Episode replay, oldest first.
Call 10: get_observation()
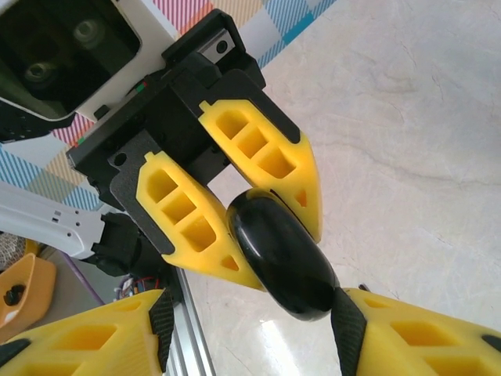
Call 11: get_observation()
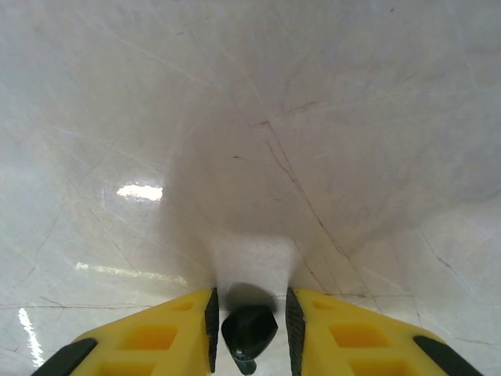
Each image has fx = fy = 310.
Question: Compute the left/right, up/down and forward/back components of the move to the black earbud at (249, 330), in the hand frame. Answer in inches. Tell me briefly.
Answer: About 0.0 in left, 0.2 in down and 0.2 in back.

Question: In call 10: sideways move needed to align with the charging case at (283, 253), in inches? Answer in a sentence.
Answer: It comes to 0.3 in right.

